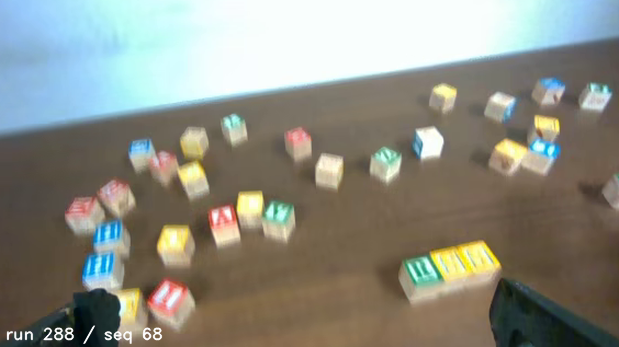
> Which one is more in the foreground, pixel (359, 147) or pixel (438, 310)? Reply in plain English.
Depth-wise, of pixel (359, 147) and pixel (438, 310), the nearer is pixel (438, 310).
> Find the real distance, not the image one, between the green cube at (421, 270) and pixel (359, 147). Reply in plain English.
A string stretched from the green cube at (421, 270) to pixel (359, 147) would measure 244 millimetres.
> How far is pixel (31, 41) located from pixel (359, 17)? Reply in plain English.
The direct distance between pixel (31, 41) and pixel (359, 17) works out to 538 millimetres.
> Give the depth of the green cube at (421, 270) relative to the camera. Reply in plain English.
The green cube at (421, 270) sits 354 millimetres from the camera.
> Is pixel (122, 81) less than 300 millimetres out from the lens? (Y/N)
N
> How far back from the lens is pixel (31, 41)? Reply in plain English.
The estimated depth of pixel (31, 41) from the camera is 537 millimetres.
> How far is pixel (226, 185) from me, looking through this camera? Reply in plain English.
Pixel (226, 185) lies at roughly 496 millimetres from the camera.
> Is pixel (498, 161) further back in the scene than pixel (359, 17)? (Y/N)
N
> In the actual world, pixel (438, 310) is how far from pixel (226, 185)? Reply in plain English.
A straight line from pixel (438, 310) to pixel (226, 185) would be 306 millimetres long.
